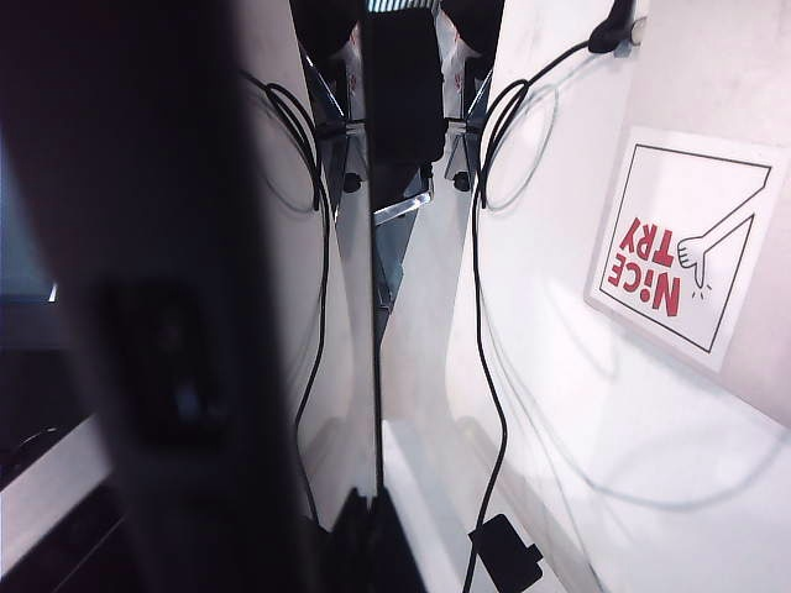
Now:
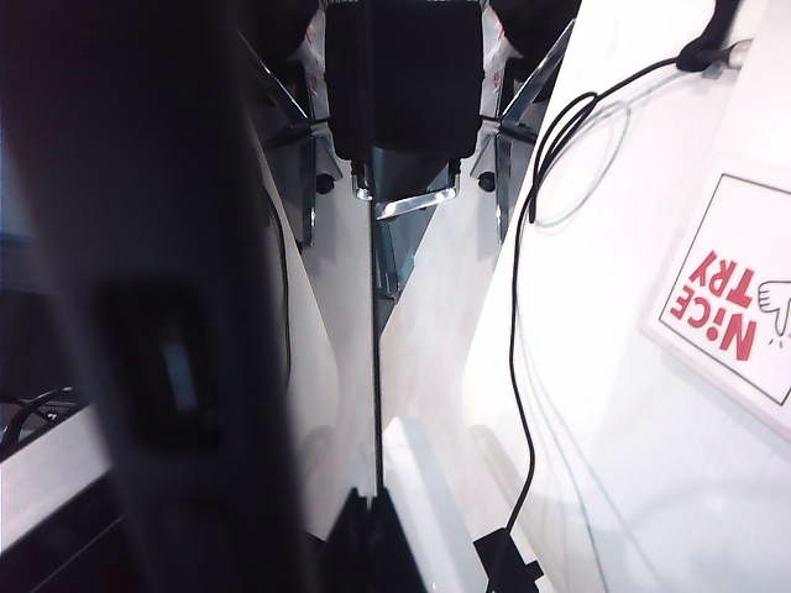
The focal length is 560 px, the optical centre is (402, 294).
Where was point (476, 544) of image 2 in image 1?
[471, 535]
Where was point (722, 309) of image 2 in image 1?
[650, 271]
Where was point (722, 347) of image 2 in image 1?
[654, 307]
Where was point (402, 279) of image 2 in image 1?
[393, 288]
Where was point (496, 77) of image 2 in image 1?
[457, 78]
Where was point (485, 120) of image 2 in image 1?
[450, 122]
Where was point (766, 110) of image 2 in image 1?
[666, 79]
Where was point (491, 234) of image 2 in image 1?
hidden
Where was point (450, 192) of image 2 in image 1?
[425, 196]
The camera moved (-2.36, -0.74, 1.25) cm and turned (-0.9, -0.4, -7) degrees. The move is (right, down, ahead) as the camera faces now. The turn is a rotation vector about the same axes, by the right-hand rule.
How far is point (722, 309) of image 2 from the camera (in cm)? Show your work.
In image 1: (650, 271)
Lens distortion: small
With the camera's turn undone = (650, 271) rotated by (0.9, 0.4, 7) degrees = (656, 293)
Shift in x = 656 - 722 = -66 px
Pixels from centre = 656 - 402 = 254 px
Depth = (focal length × move right - pixels from centre × move ahead) / shift = (560 × (-2.36) - 254 × 1.25) / (-66) = (-1321.6 - 317.5) / (-66) = -1639.1 / (-66) = 24.8 cm
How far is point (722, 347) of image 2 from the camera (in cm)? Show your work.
In image 1: (654, 307)
Lens distortion: small
With the camera's turn undone = (654, 307) rotated by (0.9, 0.4, 7) degrees = (656, 329)
Shift in x = 656 - 722 = -66 px
Pixels from centre = 656 - 402 = 254 px
Depth = (focal length × move right - pixels from centre × move ahead) / shift = (560 × (-2.36) - 254 × 1.25) / (-66) = (-1321.6 - 317.5) / (-66) = -1639.1 / (-66) = 24.8 cm
